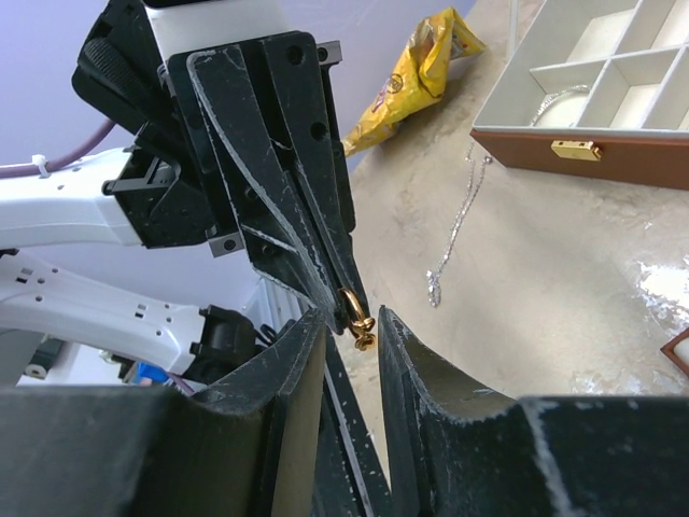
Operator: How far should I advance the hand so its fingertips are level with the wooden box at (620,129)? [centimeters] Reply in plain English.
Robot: The wooden box at (620,129) lies ahead of the gripper tips, along the gripper axis, by 15.3 cm.
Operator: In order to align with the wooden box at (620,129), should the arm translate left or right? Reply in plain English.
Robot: The lateral correction needed for the wooden box at (620,129) is to the right.
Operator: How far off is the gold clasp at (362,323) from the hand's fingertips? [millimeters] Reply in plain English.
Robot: The straight-line distance between the gripper tips and the gold clasp at (362,323) is 6 mm.
